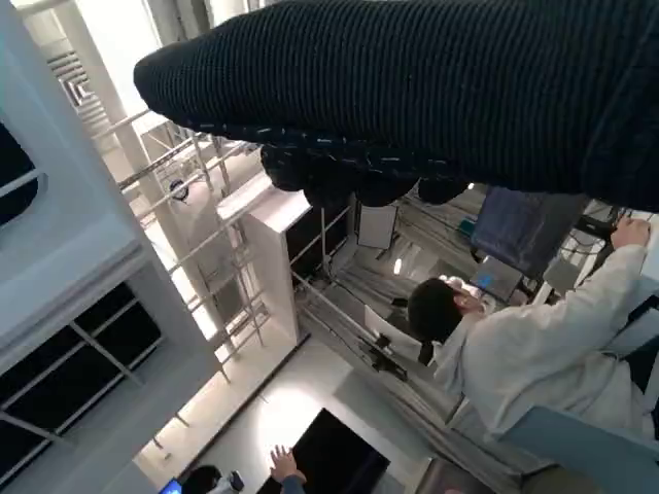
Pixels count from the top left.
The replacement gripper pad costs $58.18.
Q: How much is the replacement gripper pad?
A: $58.18
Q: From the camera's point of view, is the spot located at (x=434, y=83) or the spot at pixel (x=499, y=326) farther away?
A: That would be the spot at pixel (x=499, y=326).
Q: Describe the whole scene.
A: A tilted view shows an indoor space with white structures, metal railings and bright lights. A dark-haired person in a light top reaches out on the right, and another person's hand is visible near the bottom. A large dark ribbed fabric object fills the top of the view.
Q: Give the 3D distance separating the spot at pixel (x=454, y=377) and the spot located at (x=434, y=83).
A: Best guess: 123.5 cm.
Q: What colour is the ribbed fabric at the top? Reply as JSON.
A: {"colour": "black"}
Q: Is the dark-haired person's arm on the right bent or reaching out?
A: The arm is reaching out.
